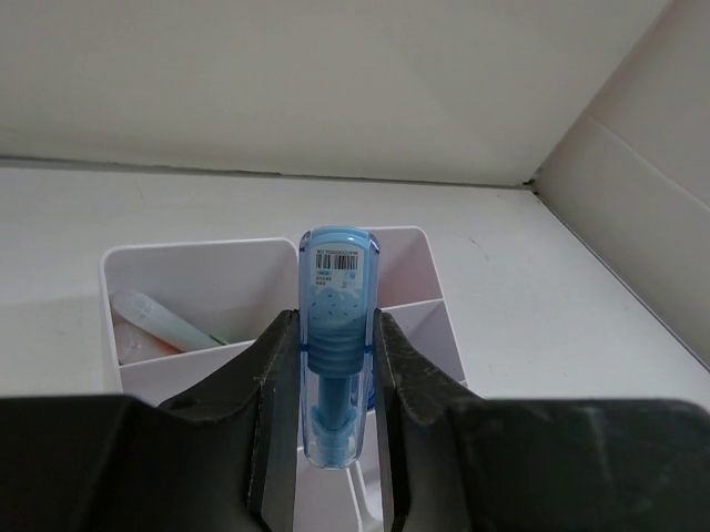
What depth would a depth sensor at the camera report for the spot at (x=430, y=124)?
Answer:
58 centimetres
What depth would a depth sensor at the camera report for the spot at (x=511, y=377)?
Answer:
43 centimetres
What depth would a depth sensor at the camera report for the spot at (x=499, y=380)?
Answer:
42 centimetres
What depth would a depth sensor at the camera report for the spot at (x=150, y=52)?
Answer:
37 centimetres
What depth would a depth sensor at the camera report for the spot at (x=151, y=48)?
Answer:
37 centimetres
